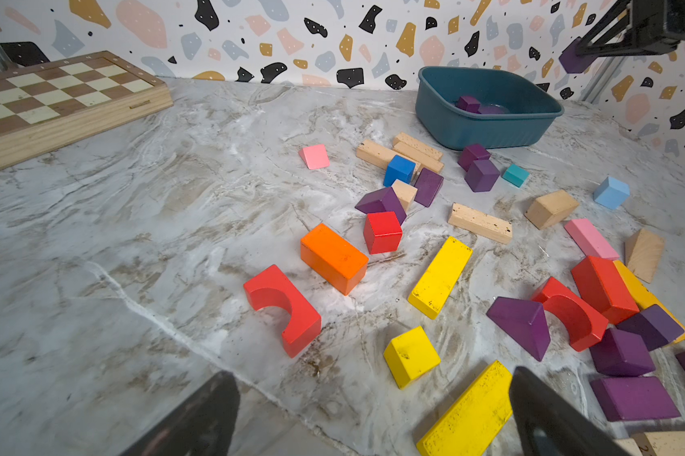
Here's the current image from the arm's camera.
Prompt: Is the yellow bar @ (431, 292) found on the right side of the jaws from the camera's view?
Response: yes

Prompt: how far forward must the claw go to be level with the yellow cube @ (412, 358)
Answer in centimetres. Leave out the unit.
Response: 7.0

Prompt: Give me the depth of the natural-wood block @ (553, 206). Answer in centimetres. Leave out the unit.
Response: 34.0

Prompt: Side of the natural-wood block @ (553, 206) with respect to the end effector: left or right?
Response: right

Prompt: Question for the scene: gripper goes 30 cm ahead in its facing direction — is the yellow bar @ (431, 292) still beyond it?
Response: no

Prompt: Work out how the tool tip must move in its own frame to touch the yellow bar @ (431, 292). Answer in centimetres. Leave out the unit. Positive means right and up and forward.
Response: 5.1, -7.1, 13.0

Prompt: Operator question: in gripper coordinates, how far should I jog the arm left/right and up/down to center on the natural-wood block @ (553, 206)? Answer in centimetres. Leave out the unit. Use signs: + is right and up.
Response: 22.3, -4.4

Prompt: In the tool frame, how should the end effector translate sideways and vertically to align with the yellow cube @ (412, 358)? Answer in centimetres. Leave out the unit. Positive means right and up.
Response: 2.7, -7.5

